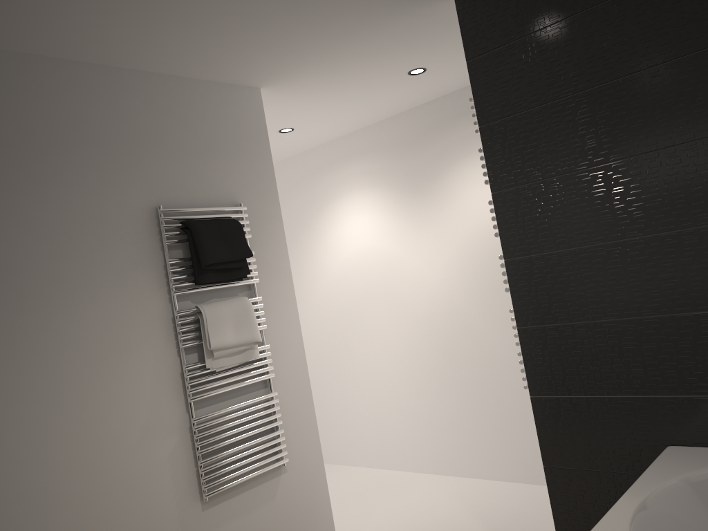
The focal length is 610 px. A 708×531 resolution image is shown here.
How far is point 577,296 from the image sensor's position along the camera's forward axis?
91.0 inches

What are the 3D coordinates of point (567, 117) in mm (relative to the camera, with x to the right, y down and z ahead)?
(797, -476, 2290)

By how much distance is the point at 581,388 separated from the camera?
2329 mm

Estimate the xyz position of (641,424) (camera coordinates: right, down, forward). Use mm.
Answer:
(1028, 640, 2192)

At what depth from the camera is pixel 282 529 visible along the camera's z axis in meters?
2.90

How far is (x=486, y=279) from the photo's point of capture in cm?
392

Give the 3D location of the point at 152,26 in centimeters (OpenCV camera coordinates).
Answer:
(-78, -84, 237)

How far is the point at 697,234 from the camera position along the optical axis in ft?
6.65

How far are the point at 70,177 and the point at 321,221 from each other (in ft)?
8.47

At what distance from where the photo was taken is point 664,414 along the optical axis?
214 cm

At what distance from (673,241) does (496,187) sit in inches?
27.4

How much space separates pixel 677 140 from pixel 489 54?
803 millimetres

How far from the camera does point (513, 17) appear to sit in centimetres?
240

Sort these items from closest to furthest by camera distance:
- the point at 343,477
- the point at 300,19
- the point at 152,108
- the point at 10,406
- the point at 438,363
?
the point at 10,406 < the point at 300,19 < the point at 152,108 < the point at 438,363 < the point at 343,477

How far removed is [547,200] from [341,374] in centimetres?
288

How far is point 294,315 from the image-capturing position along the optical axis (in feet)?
10.4

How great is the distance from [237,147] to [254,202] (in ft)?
0.94

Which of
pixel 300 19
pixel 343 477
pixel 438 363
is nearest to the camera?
pixel 300 19

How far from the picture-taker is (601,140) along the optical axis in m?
2.21

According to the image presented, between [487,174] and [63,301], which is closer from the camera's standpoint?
[63,301]

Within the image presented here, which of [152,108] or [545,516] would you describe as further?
[545,516]

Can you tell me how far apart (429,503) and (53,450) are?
93.2 inches

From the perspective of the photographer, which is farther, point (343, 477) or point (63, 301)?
point (343, 477)
